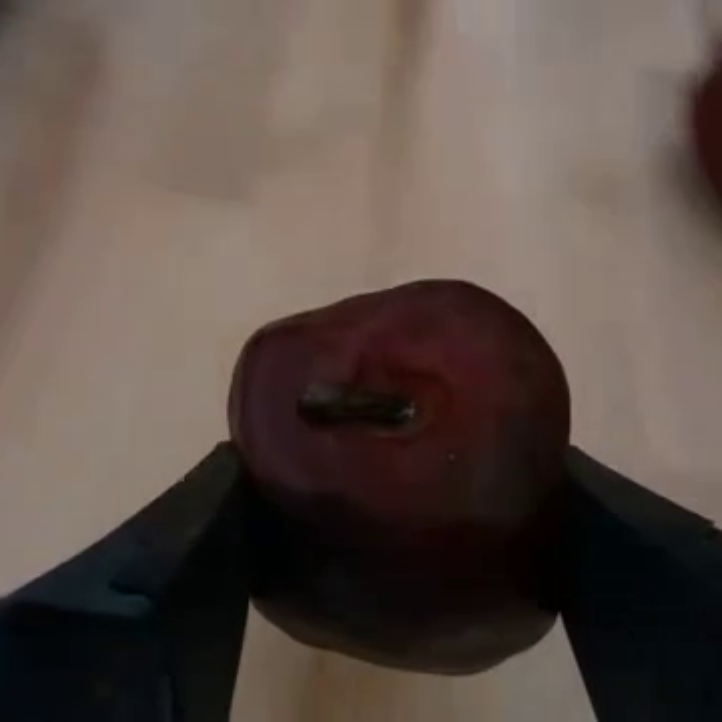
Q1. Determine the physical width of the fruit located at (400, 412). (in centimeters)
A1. 4.5

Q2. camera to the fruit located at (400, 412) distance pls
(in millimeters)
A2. 92

